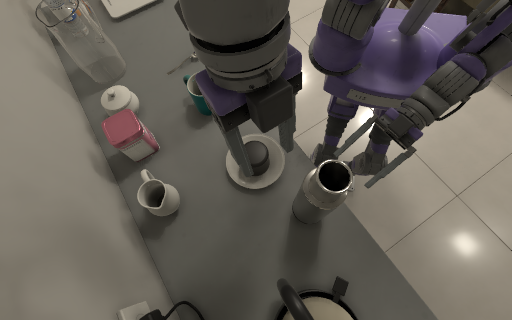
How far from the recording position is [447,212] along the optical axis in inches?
54.44

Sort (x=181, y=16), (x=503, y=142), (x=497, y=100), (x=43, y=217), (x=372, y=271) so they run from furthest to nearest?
(x=497, y=100), (x=503, y=142), (x=372, y=271), (x=43, y=217), (x=181, y=16)

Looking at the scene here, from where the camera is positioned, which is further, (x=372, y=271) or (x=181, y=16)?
(x=372, y=271)

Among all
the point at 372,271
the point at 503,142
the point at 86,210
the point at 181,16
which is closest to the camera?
the point at 181,16

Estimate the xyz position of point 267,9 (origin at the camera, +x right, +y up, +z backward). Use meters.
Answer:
(0.006, 0.082, -0.137)

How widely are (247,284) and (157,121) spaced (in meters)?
0.49

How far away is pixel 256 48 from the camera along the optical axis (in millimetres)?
154

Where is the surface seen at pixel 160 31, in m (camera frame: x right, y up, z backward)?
(-0.318, 0.428, -0.840)

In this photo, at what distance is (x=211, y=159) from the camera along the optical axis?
664 millimetres

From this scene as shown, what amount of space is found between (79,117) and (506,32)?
3.409 ft

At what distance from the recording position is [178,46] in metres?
0.81

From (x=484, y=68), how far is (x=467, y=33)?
0.08 meters

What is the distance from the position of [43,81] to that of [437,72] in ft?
2.82

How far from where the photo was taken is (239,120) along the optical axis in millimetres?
214

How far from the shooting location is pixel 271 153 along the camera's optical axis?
652 mm

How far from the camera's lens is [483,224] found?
1353 mm

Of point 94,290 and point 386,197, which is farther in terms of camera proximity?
point 386,197

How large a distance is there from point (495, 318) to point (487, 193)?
0.62 metres

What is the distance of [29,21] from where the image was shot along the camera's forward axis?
0.76 m

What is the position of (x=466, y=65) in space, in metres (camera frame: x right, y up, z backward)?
(0.402, 0.181, -0.482)

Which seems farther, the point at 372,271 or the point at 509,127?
the point at 509,127

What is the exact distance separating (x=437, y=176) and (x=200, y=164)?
1.44 metres

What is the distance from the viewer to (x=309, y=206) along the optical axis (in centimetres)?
44.0
